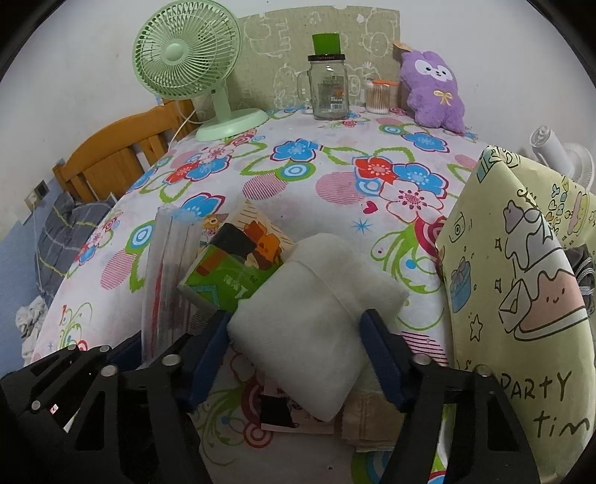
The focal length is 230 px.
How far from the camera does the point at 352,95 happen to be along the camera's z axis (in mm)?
447

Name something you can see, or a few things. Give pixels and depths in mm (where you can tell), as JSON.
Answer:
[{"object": "flowered tablecloth", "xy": [335, 179], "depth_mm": 244}, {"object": "white folded cloth", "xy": [317, 309], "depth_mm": 108}, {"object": "yellow cartoon bag", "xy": [514, 283]}]

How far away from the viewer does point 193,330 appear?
0.146m

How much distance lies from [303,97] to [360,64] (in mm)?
169

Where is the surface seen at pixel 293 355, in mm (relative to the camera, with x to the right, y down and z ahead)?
(-1, 45, 97)

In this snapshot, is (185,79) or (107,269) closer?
(107,269)

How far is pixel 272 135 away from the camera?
365 mm

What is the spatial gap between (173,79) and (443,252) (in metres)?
0.459

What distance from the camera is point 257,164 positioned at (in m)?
0.295

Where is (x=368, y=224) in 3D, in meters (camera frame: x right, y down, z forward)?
(0.063, -0.027, 0.192)

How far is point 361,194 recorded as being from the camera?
0.220 metres

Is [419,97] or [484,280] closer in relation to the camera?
[484,280]

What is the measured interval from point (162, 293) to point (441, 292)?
0.181 m

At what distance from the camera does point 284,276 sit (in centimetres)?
11.6

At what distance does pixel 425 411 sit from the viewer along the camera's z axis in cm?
4.7

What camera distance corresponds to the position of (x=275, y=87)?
462 millimetres

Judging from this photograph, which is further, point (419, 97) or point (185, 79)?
point (419, 97)

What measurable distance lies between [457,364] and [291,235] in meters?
0.158
